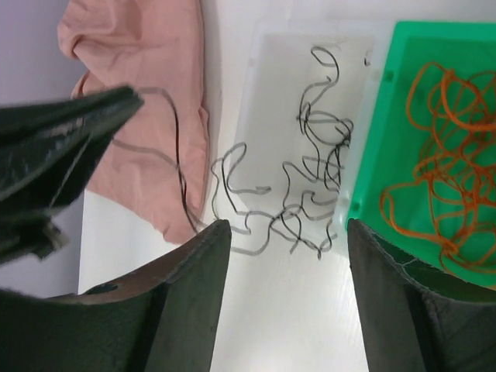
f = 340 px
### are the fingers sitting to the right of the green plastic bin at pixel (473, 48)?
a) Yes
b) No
b

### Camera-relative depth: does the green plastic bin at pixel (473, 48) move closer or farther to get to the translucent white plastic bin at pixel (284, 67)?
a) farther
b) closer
a

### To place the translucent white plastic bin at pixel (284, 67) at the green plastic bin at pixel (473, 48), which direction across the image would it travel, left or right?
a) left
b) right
b

